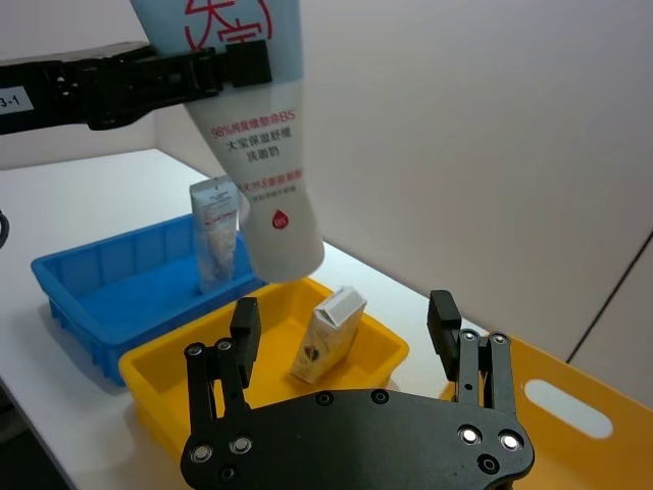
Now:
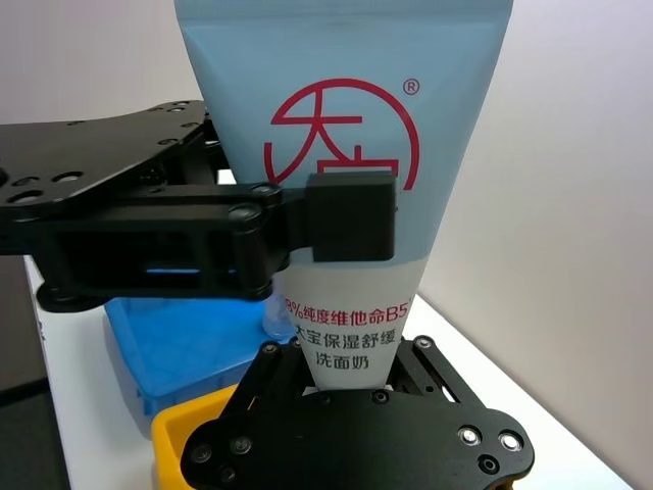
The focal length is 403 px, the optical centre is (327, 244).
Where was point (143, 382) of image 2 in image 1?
[101, 335]
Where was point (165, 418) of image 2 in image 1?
[130, 358]
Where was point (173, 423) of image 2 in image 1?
[139, 361]
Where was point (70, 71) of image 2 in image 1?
out of view
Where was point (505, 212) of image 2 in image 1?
[390, 155]
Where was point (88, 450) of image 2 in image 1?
[56, 413]
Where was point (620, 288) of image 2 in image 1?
[481, 195]
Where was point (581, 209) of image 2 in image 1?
[443, 140]
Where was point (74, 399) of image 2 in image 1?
[29, 377]
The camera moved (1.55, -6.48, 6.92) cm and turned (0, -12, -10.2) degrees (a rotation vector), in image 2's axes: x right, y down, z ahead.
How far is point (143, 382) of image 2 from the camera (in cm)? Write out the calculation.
Same point in image 1: (101, 335)
Lens distortion: small
Corrected for the turn = (101, 335) rotated by (0, 12, 10.2) degrees = (190, 296)
Shift in y = 296 − 382 = -86 px
Pixels from centre = 296 − 244 = 52 px
Depth = (focal length × move down − pixels from centre × move ahead) / shift = (403 × (-6.48) − 52 × 6.92) / (-86) = (-2611.44 − 359.84) / (-86) = -2971.28 / (-86) = 34.5 cm
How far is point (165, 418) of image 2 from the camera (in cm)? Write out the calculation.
Same point in image 1: (130, 358)
Lens distortion: small
Corrected for the turn = (130, 358) rotated by (0, 12, 10.2) degrees = (211, 322)
Shift in y = 322 − 418 = -96 px
Pixels from centre = 322 − 244 = 78 px
Depth = (focal length × move down − pixels from centre × move ahead) / shift = (403 × (-6.48) − 78 × 6.92) / (-96) = (-2611.44 − 539.76) / (-96) = -3151.2 / (-96) = 32.8 cm
